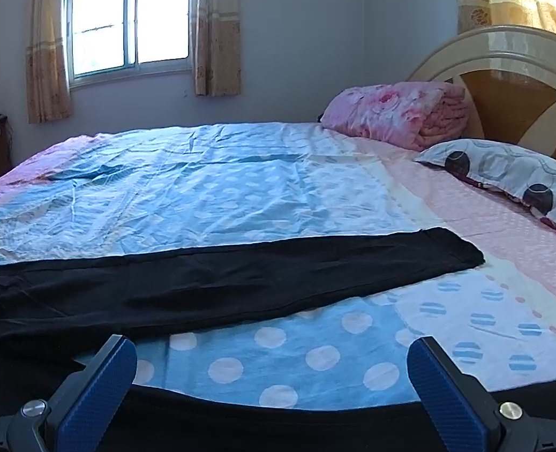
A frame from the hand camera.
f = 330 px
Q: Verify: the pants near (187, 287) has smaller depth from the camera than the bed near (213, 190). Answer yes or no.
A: Yes.
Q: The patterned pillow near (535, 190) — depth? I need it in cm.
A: It's about 56.2 centimeters away.
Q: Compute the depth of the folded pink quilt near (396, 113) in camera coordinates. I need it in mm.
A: I'd say 1082 millimeters.
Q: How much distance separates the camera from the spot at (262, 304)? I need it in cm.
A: Depth: 35.2 centimeters.
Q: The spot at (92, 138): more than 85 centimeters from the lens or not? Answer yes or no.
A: Yes.
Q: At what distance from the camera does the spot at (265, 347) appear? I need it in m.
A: The spot at (265, 347) sits about 0.296 meters away.
